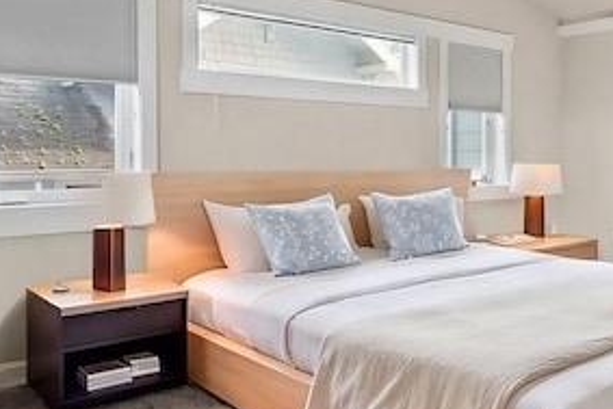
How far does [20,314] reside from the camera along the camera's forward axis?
366cm

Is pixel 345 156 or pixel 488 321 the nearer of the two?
pixel 488 321

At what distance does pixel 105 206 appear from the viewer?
3430mm

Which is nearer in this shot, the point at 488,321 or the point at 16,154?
the point at 488,321

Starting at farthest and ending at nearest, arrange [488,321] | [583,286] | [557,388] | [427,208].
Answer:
1. [427,208]
2. [583,286]
3. [488,321]
4. [557,388]

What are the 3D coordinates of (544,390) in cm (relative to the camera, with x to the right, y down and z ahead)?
(66, 51, 187)

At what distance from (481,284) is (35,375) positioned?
2105 mm

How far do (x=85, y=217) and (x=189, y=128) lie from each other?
0.74 m

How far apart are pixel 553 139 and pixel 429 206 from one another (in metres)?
2.55

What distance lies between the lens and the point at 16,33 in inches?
140

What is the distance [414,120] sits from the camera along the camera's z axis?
200 inches

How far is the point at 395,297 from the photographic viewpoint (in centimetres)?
289

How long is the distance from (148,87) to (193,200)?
2.17 ft

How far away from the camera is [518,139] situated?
5788 mm

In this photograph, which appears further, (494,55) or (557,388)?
(494,55)

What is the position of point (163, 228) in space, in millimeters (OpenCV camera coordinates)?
(-751, 122, 3915)

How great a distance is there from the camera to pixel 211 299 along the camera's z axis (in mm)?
3421

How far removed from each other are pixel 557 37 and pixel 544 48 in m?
0.26

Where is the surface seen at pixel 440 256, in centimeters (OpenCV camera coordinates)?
(78, 30, 396)

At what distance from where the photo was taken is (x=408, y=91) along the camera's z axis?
16.5 ft

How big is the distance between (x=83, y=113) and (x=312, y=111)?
1.41 metres

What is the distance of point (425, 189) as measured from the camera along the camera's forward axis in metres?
4.95

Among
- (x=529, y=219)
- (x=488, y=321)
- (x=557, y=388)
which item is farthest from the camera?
(x=529, y=219)
